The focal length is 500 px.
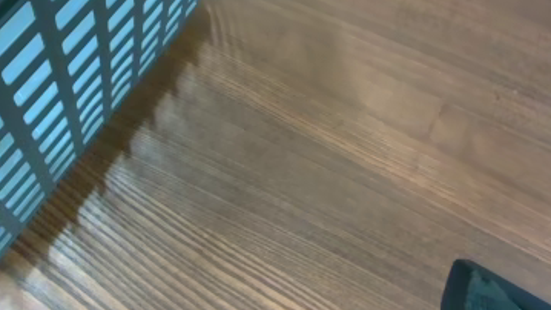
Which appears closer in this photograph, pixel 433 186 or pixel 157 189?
pixel 157 189

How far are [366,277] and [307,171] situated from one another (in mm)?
97

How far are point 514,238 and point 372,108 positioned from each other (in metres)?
0.159

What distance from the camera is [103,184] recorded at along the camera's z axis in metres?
0.405

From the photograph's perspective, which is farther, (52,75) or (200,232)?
(200,232)

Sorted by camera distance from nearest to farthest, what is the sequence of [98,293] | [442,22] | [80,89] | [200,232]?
1. [80,89]
2. [98,293]
3. [200,232]
4. [442,22]

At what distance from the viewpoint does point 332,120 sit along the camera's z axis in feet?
1.544

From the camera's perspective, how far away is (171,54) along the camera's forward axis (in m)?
0.465

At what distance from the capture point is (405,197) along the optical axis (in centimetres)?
45.5

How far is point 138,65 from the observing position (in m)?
0.382

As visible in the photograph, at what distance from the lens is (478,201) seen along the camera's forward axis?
46.7 centimetres

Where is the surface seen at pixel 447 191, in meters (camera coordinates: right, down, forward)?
(0.147, 0.030, 0.465)

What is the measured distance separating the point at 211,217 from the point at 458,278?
327 mm

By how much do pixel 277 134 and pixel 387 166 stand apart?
101 mm

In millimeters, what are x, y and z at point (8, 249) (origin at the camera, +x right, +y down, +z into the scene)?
(-209, 75, 370)

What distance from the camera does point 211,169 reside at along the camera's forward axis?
0.429 meters

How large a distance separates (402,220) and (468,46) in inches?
8.17

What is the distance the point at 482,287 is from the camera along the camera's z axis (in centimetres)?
9.1

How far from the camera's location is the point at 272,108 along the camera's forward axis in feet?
1.521

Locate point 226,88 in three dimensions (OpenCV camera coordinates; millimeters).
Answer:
(-47, -63, 462)

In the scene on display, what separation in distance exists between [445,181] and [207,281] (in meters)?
0.227

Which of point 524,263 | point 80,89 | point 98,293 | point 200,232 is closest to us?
point 80,89
